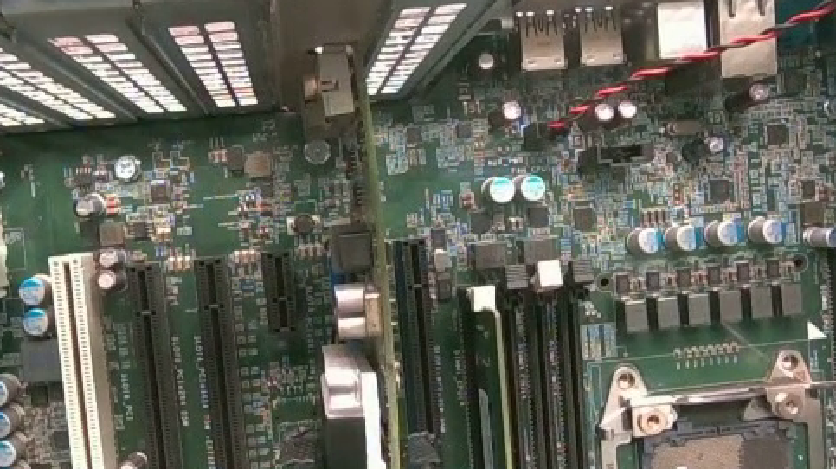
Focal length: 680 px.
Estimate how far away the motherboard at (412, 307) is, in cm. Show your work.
Actual span: about 26.7 cm
Opposite edges: (9, 291), (835, 324)
Apparent span = sqrt((835 - 9)^2 + (324 - 291)^2) = 827 px
Depth = focal length * actual span / apparent span = 680 * 26.7 / 827 = 22.0 cm
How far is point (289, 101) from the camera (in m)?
0.191
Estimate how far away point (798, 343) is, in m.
0.223
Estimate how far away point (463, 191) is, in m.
0.215
